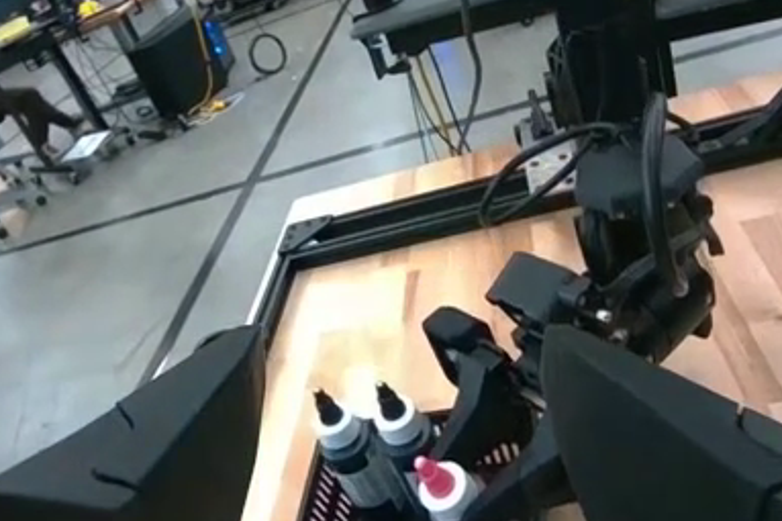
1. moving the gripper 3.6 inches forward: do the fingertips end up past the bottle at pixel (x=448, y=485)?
No
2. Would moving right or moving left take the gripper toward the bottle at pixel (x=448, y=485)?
right
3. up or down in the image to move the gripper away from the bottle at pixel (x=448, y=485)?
up
